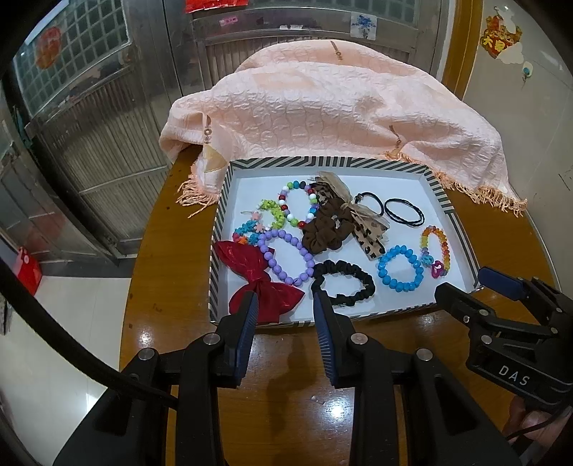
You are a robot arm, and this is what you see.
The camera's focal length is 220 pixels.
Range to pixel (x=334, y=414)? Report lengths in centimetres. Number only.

17

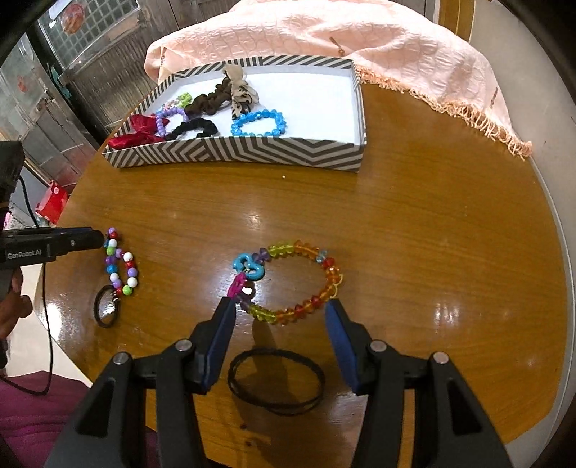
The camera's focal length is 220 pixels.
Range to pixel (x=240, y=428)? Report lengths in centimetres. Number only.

12

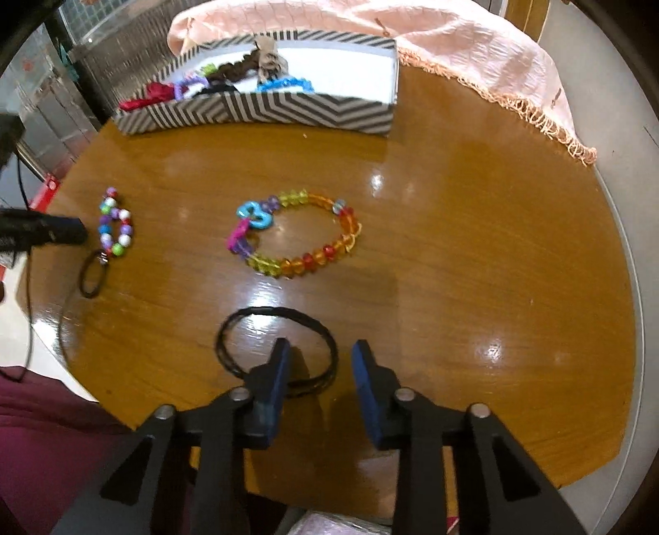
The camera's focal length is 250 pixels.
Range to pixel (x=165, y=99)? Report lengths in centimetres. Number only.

21

